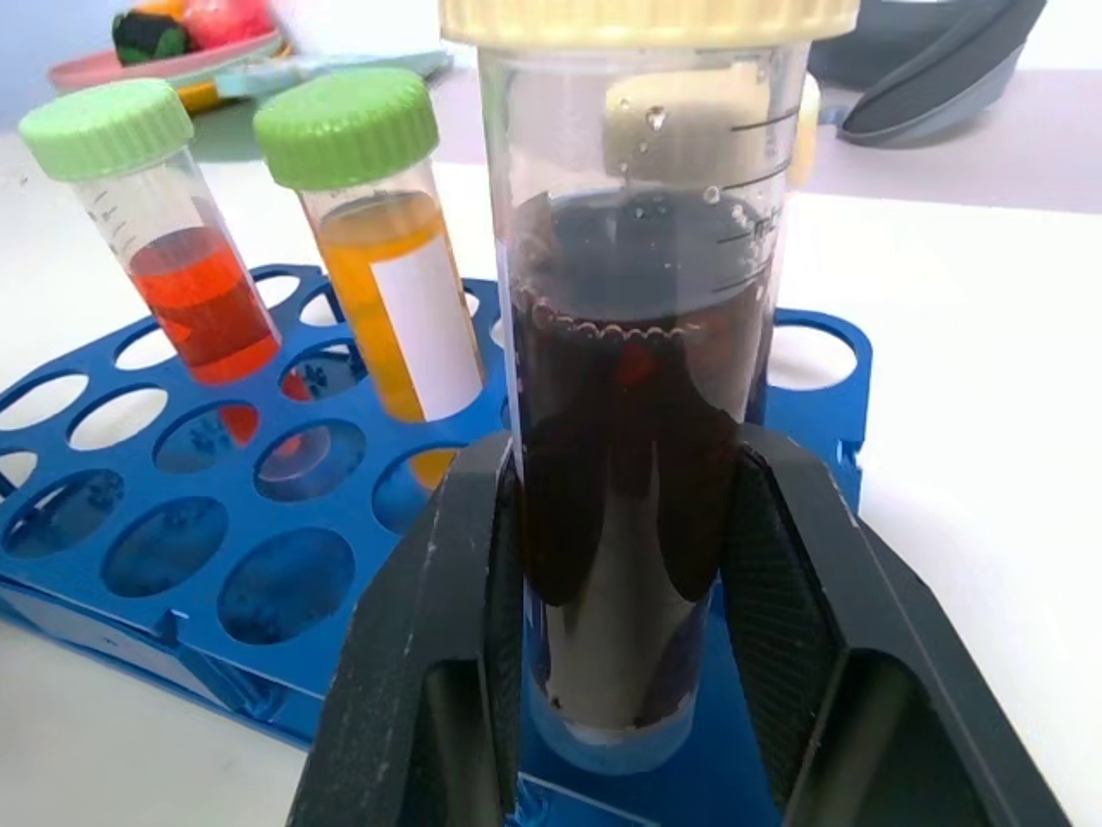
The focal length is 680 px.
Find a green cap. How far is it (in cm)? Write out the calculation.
Position in the image: (353, 128)
Edge pixels: (262, 150), (430, 108)
Apparent size = √((430 - 262)² + (150 - 108)²) = 173 px
Physical size ≈ 3.5 cm
Distance = focal length × physical size / apparent size = 680 × 3.5 / 173 = 13.8 cm
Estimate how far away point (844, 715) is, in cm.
6.1
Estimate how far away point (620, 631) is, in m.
0.08
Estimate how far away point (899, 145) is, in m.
0.36
